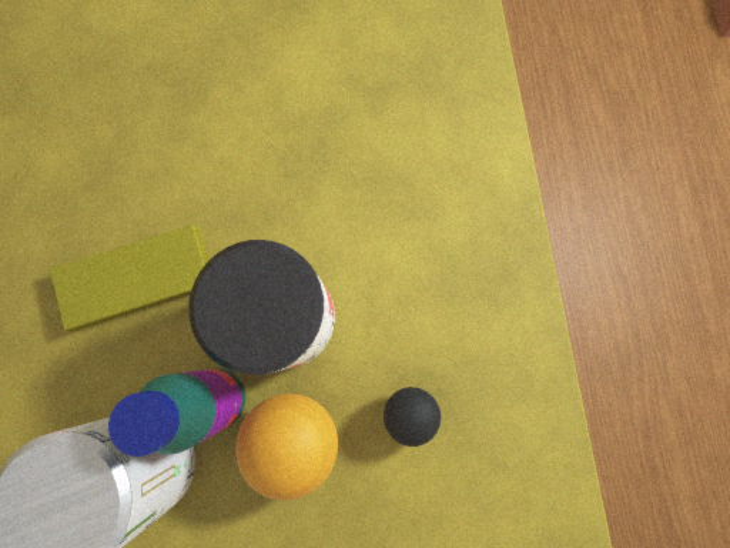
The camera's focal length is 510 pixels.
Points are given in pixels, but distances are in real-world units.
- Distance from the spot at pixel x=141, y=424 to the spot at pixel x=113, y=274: 6 inches
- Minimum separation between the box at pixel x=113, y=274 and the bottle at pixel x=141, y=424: 2 inches
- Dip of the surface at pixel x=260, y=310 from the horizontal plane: 0°
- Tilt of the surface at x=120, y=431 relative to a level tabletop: 0°
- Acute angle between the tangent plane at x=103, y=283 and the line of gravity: 90°
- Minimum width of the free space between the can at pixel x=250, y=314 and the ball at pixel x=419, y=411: 2 inches
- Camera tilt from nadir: 8°
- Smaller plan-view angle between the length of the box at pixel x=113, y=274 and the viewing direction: 72°
